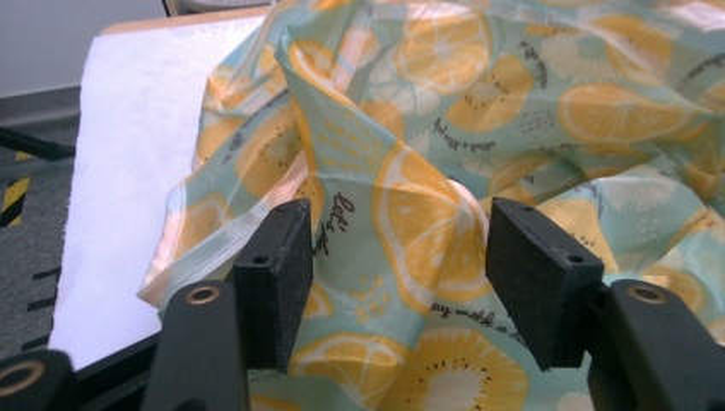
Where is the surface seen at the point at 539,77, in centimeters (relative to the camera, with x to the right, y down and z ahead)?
(8.4, -6.1, 17.5)

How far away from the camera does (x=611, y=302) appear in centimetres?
6.3

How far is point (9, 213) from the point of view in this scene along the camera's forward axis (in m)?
0.989

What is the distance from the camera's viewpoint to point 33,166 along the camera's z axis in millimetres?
1102

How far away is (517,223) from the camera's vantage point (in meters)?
0.084

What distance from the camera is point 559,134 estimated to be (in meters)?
0.176

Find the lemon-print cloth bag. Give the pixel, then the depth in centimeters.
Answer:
(402, 213), 8.7 centimeters

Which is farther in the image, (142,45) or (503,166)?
(142,45)

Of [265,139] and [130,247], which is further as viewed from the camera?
[130,247]

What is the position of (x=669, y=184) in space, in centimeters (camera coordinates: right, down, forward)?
(11.9, -0.8, 14.3)

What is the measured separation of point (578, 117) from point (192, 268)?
0.564ft

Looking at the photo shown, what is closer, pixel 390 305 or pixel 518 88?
pixel 390 305

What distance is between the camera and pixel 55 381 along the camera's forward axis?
49mm

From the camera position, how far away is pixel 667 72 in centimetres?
15.8

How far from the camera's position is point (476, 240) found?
0.098 m

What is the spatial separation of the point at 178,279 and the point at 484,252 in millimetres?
83

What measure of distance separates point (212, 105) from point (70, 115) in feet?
4.796

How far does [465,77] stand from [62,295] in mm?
224
